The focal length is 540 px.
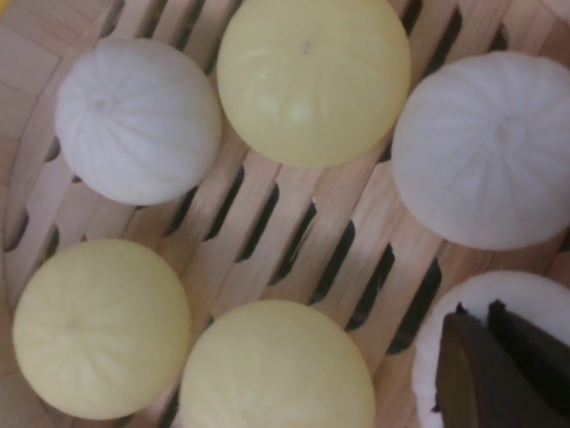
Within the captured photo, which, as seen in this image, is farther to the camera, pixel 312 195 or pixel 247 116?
pixel 312 195

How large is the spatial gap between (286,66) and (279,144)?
0.022 meters

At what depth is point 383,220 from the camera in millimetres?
174

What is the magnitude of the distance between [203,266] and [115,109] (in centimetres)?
6.1

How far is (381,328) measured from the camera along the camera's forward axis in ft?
0.564

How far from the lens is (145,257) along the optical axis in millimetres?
169

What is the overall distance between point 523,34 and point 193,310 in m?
0.136

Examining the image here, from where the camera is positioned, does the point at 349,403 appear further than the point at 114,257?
No

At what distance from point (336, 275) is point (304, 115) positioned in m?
0.056

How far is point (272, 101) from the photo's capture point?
0.149 m

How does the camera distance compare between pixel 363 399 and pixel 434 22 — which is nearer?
pixel 363 399

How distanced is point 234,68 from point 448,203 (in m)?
0.069

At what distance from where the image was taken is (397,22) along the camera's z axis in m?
0.156

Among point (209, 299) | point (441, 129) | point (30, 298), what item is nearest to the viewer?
point (441, 129)

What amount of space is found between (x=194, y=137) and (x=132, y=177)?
22mm

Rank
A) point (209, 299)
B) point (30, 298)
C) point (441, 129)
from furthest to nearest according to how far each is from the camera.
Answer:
point (209, 299) > point (30, 298) > point (441, 129)

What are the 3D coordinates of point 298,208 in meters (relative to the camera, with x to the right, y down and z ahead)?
(0.005, -0.002, 0.180)

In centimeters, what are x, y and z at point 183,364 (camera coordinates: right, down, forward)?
(-3.4, 5.0, 18.0)

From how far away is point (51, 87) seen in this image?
0.201m

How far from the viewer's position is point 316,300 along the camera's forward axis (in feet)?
0.583

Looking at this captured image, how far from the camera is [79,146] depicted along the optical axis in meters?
0.159

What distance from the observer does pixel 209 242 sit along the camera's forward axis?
0.610 ft

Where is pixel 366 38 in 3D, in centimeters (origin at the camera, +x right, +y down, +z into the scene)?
(2.2, -4.8, 14.9)
